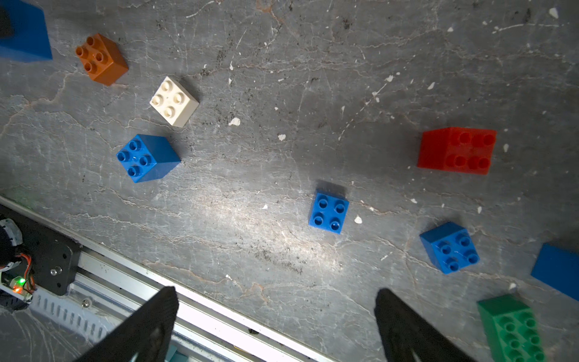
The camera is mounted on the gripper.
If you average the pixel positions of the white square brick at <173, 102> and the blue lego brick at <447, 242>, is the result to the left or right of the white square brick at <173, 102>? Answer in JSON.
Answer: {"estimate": "right"}
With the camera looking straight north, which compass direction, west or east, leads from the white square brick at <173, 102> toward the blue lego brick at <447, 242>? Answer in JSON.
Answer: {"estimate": "east"}
